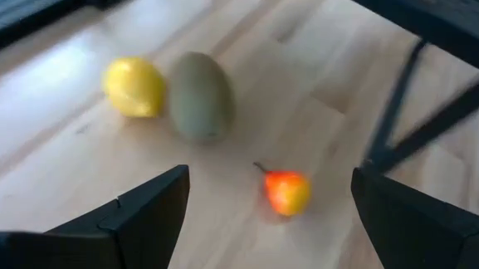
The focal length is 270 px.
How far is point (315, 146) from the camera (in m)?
0.235
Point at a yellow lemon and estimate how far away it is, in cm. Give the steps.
Location: (134, 86)
Edge pixels: (133, 56), (133, 116)
Size in the image = 116 - 56 = 60 px
True size ~ 4.4 cm
Depth = focal length * true size / size in the image = 270 * 4.4 / 60 = 19.8 cm
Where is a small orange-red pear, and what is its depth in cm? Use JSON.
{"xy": [286, 192], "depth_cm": 18.3}
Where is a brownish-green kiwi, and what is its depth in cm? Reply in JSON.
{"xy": [201, 96], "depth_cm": 18.7}
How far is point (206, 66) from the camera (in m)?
0.196
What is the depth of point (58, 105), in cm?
21.0
